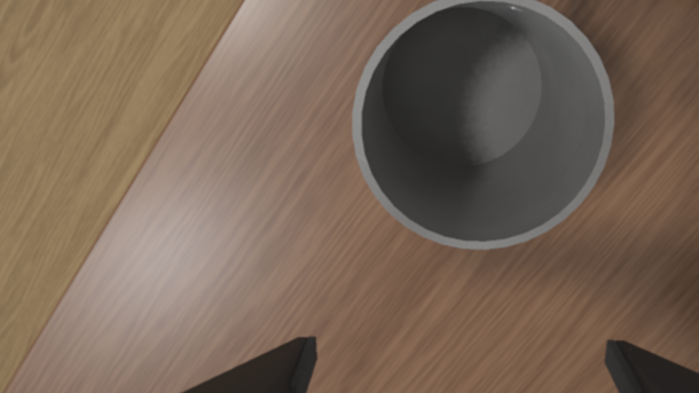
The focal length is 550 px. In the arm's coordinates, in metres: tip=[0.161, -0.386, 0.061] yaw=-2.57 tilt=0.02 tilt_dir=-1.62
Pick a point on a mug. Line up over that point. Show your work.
Mug: pixel (486, 108)
Where the gripper would land: (443, 199)
Offset right in the picture ≈ 0.021 m
Offset up in the picture ≈ 0.051 m
Picture right, in the arm's axes = (cos(yaw), sin(yaw)) = (cos(-2.57), sin(-2.57)) = (-0.841, -0.541)
Picture up, in the arm's axes = (-sin(yaw), cos(yaw)) = (0.541, -0.841)
Move = offset right × picture right + offset up × picture up = 0.021 × (-0.841, -0.541) + 0.051 × (0.541, -0.841) = (0.010, -0.054) m
New position = tip + move = (0.161, -0.386) + (0.010, -0.054) = (0.171, -0.440) m
Length of the move = √(0.010² + (-0.054)²) = 0.055 m
Lined up before the move (within 0.02 m)? 0.055 ≥ 0.02, so no
